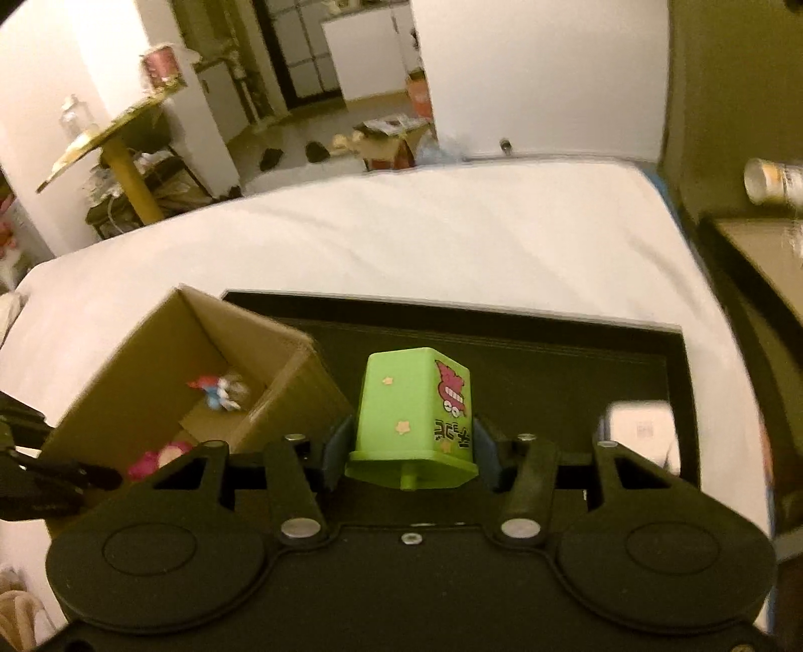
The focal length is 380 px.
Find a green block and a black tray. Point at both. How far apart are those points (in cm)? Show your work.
Green block: at (414, 422), depth ≈ 12.0 cm
Black tray: at (545, 374), depth ≈ 23.3 cm
Offset across the image ≈ 8.6 cm
Depth offset = 23.3 - 12.0 = 11.3 cm
Total distance = √(offset across the image² + depth offset²) = √(8.6² + 11.3²) = 14.2 cm
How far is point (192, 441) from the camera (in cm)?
24.5
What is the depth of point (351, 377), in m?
0.27
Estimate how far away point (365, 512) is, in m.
0.20
